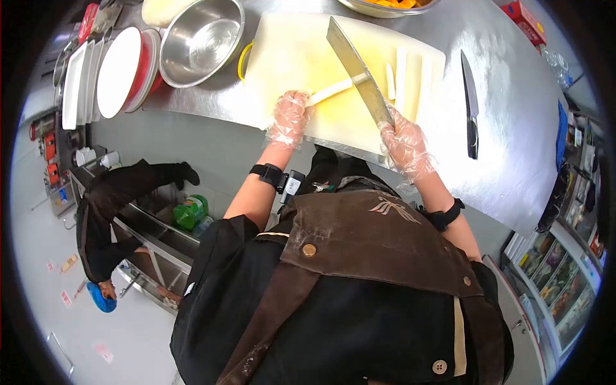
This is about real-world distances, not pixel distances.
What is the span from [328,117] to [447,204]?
1.039 feet

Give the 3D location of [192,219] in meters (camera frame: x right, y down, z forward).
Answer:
(-0.943, 0.164, 1.349)

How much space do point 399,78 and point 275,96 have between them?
295 millimetres

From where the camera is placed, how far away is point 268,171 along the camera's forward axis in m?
0.358

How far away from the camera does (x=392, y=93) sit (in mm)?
374

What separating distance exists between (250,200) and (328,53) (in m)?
0.367

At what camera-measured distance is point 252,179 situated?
353mm

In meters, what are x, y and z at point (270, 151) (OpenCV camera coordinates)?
(-0.082, -0.095, 0.378)

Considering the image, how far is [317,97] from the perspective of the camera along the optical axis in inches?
15.78

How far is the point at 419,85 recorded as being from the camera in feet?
1.155

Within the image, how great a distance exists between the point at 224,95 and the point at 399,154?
450mm

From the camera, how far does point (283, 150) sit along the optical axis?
381 mm

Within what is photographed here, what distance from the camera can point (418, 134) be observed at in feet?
0.869

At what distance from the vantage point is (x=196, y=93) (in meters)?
0.436

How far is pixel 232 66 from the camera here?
15.31 inches

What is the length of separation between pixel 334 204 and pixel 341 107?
0.275m

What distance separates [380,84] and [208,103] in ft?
1.471

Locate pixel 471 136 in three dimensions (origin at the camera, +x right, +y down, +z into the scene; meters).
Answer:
(0.442, -0.171, 0.389)
